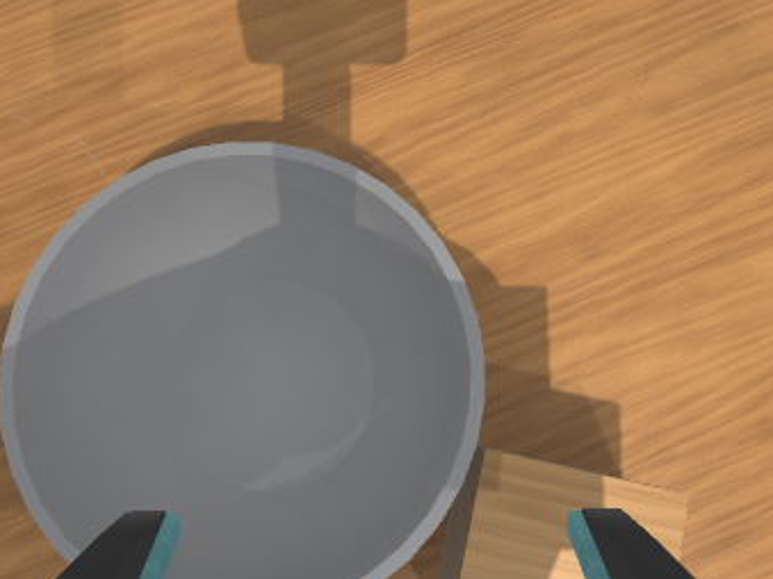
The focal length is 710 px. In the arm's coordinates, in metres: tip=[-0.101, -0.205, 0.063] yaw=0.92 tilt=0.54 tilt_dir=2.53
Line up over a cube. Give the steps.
Cube: pixel (534, 568)
Going straight down, the gripper lands at: (379, 484)
Gap right in the image ≈ 0.031 m
Gap up in the image ≈ -0.014 m
Image right, in the arm's axes = (cos(yaw), sin(yaw)) = (cos(0.92), sin(0.92)) = (0.606, 0.796)
Image up, in the arm's axes = (-sin(yaw), cos(yaw)) = (-0.796, 0.606)
Move = gap right × image right + gap up × image up = 0.031 × (0.606, 0.796) + (-0.014) × (-0.796, 0.606) = (0.030, 0.016) m
Target = tip + move = (-0.101, -0.205) + (0.030, 0.016) = (-0.071, -0.189) m
Distance to move = √(0.030² + 0.016²) = 0.034 m
Lined up before moving (within 0.02 m)? 0.034 ≥ 0.02, so no
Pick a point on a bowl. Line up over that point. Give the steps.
Bowl: pixel (245, 379)
Going straight down, the gripper lands at: (379, 484)
Gap right in the image ≈ -0.035 m
Gap up in the image ≈ 0.025 m
Image right, in the arm's axes = (cos(yaw), sin(yaw)) = (cos(0.92), sin(0.92)) = (0.606, 0.796)
Image up, in the arm's axes = (-sin(yaw), cos(yaw)) = (-0.796, 0.606)
Move = gap right × image right + gap up × image up = -0.035 × (0.606, 0.796) + 0.025 × (-0.796, 0.606) = (-0.041, -0.013) m
Target = tip + move = (-0.101, -0.205) + (-0.041, -0.013) = (-0.142, -0.218) m
Distance to move = √((-0.041)² + (-0.013)²) = 0.043 m
Lined up before moving (within 0.02 m)? 0.043 ≥ 0.02, so no
